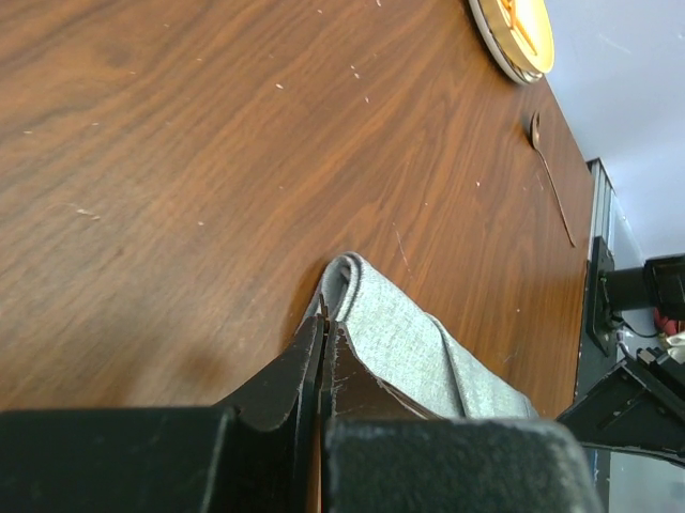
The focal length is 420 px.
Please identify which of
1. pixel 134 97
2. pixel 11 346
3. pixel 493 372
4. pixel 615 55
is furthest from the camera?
pixel 615 55

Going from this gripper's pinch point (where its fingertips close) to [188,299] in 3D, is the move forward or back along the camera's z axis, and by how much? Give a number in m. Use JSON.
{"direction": "forward", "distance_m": 0.050}

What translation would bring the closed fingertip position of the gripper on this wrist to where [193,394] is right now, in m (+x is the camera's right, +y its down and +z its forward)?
(-0.064, 0.038, 0.043)

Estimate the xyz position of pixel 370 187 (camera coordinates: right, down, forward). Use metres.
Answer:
(0.016, -0.053, 0.308)

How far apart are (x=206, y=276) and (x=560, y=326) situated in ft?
1.52

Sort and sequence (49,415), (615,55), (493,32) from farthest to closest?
(615,55)
(493,32)
(49,415)

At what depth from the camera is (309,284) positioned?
0.25 metres

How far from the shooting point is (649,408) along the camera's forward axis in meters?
0.30

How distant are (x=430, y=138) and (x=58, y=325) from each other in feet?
1.05

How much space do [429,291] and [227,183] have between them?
0.18m

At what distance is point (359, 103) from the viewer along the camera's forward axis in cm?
31.7

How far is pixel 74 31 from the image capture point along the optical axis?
0.18 metres

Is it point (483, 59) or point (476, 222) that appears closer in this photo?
point (476, 222)

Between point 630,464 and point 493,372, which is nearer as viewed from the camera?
point 493,372

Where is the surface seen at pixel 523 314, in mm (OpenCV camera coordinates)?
(189, 59, 450)

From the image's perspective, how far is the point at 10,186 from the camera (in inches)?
6.21

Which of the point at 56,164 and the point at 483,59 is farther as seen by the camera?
the point at 483,59

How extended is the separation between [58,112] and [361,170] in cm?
18.5

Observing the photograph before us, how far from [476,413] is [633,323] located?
58.1cm

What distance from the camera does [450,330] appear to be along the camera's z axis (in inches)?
13.60

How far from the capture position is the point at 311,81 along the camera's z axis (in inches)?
11.26

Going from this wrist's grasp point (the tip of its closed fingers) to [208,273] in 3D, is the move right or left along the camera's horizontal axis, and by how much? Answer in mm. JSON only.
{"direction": "left", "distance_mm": 62}

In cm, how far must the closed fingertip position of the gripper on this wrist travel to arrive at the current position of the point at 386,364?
12.1

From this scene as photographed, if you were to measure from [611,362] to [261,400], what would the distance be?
0.68 m

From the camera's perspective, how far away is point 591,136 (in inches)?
30.05

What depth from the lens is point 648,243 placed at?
2.852 feet

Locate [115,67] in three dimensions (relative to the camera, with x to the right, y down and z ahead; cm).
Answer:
(-11.0, -9.0, 19.4)
